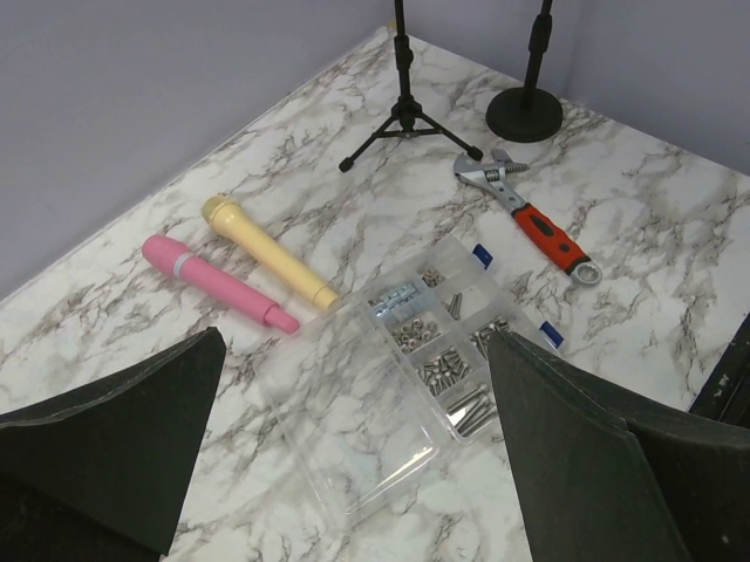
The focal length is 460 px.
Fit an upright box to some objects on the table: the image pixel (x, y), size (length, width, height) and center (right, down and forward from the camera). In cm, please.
red adjustable wrench: [549, 238]; [24.3, 8.3, 1.5]; [20.1, -9.3, 58.4] cm
pink microphone: [170, 256]; [22.5, 3.9, 4.3]; [-18.7, 0.8, 55.4] cm
yellow microphone: [222, 213]; [21.8, 4.0, 4.6]; [-13.1, -3.3, 57.1] cm

